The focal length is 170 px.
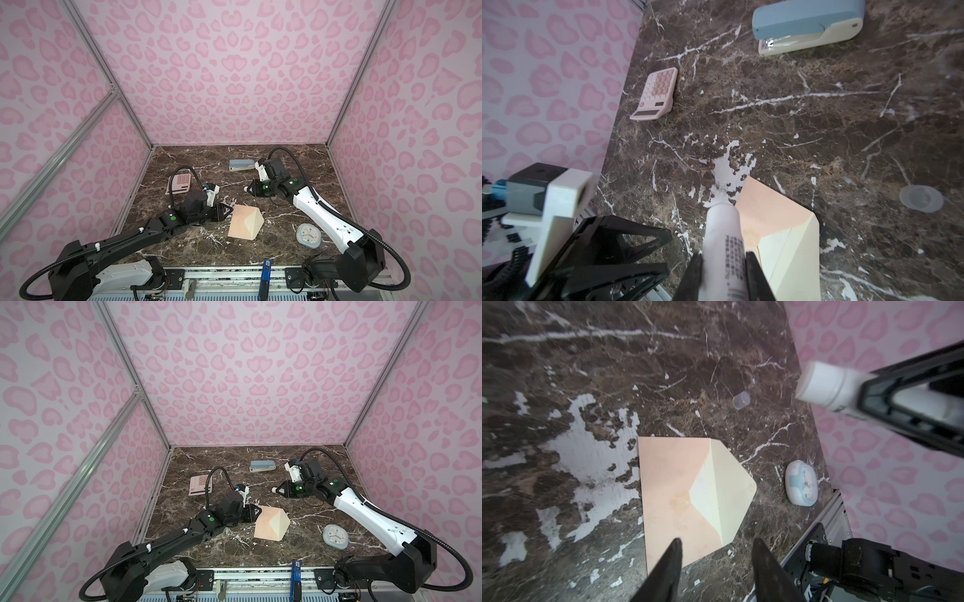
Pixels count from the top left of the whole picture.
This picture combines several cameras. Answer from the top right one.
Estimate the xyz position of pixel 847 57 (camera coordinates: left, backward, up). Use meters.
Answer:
(-0.185, -0.248, 0.129)

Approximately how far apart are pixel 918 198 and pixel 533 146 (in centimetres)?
85.4

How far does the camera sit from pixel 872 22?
0.239 metres

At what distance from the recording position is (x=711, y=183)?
34.2cm

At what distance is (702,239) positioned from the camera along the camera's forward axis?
0.334 m

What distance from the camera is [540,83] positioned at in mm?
493

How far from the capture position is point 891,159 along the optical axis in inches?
8.19

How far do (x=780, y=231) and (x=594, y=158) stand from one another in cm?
69.5

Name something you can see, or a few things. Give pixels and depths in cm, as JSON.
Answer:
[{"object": "glue stick", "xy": [722, 226], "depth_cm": 9.9}]

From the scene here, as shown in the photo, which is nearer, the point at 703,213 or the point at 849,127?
the point at 849,127

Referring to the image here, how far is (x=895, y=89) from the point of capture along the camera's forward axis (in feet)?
0.708

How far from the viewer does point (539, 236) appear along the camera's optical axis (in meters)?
0.146

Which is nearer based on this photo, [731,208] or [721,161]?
[731,208]

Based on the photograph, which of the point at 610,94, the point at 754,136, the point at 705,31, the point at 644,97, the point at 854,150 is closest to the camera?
the point at 854,150

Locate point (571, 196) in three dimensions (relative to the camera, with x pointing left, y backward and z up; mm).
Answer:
(117, -132, -33)

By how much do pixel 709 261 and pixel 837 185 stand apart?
22.2 cm

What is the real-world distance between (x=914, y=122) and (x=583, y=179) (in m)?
0.360

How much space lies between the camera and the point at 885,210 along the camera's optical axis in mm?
204
